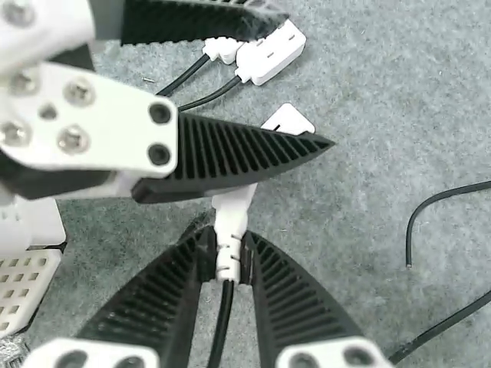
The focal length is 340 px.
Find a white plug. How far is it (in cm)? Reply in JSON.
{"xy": [263, 57], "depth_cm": 25.5}
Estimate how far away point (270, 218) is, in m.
0.249
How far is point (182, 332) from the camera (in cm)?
8.9
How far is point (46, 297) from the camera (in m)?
0.227
